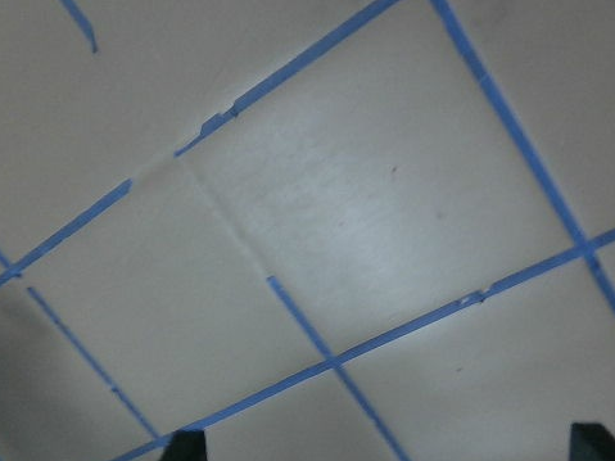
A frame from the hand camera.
Depth-wise, which is further back, the point at (195, 423) or the point at (496, 135)?
[A] the point at (496, 135)
[B] the point at (195, 423)

B

how far away is the point at (109, 338) from the camera in this shot
[A] 29.3 centimeters
[B] 62.5 centimeters
[C] 13.8 centimeters

B

Let me know whether the point at (209, 1) is farther from the camera than 30 centimeters.
[A] Yes
[B] No

A

depth of the point at (524, 113)
[A] 8.8 centimeters
[B] 19.3 centimeters
[C] 42.3 centimeters
[D] 4.0 centimeters

C

I need to know which of the point at (112, 396) and the point at (209, 206) is farther from the camera.
[A] the point at (209, 206)
[B] the point at (112, 396)

B

Judging from the image, how far is the point at (524, 113) from the point at (109, 338)?
[A] 45.7 centimeters
[B] 27.7 centimeters

A

How far is it from the point at (209, 206) over to the point at (209, 1)?
[A] 17.0 centimeters
[B] 10.0 centimeters

A

